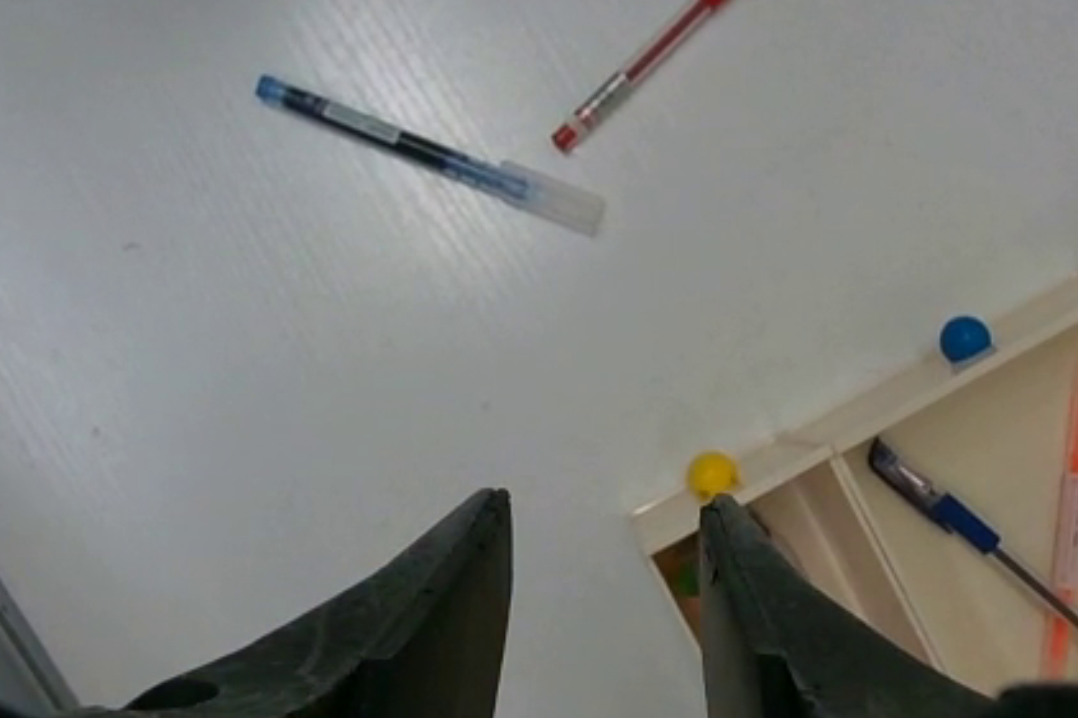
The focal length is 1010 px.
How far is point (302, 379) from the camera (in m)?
0.395
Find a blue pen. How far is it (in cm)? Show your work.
Position in the image: (530, 190)
Edges: (259, 86), (602, 219)
Span in pixels = sqrt((602 - 259)**2 + (219 - 86)**2) = 368 px
Physical span ~ 14.2 cm
Distance = focal length * physical span / span in pixels = 1010 * 14.2 / 368 = 39.0 cm
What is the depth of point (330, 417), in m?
0.396
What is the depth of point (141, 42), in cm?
38.5
